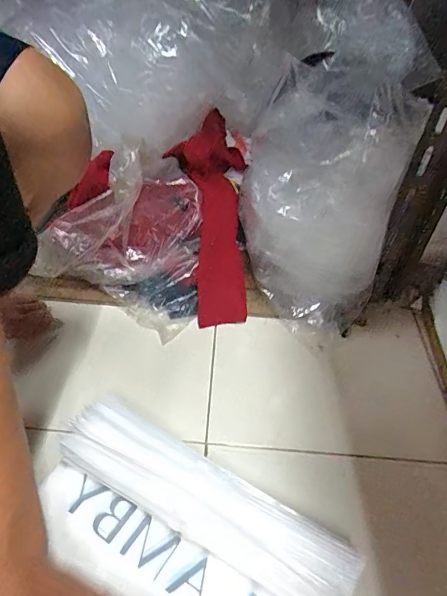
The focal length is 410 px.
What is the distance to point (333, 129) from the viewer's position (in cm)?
52.3

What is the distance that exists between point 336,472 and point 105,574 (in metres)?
0.262

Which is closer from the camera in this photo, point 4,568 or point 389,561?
point 4,568

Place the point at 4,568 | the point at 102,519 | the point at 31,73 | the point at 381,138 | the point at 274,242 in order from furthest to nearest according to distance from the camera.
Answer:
1. the point at 274,242
2. the point at 381,138
3. the point at 102,519
4. the point at 31,73
5. the point at 4,568

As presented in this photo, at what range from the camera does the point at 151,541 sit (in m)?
0.366

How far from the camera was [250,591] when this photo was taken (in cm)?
33.7

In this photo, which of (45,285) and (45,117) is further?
(45,285)

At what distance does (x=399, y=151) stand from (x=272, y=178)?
0.156m

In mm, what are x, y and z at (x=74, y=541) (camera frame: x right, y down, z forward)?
(-144, 236, 365)

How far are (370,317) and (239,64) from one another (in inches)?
18.47

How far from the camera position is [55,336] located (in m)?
0.572

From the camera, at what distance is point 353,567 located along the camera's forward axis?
12.74 inches

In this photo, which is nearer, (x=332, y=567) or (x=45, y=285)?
(x=332, y=567)

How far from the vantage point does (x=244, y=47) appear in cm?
66.2

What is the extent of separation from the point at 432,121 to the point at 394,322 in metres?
0.274

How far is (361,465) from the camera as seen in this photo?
0.452 meters

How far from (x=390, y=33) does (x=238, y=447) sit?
745 mm

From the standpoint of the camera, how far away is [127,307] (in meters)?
0.600

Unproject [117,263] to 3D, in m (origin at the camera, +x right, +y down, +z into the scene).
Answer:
(-0.157, -0.049, 0.603)

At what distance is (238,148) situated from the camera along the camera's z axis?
704 millimetres

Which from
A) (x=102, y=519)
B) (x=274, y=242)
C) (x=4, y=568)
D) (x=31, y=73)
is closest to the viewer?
(x=4, y=568)

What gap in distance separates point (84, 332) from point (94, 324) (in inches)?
0.75

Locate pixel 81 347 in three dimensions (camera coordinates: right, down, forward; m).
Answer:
(-0.200, 0.071, 0.561)
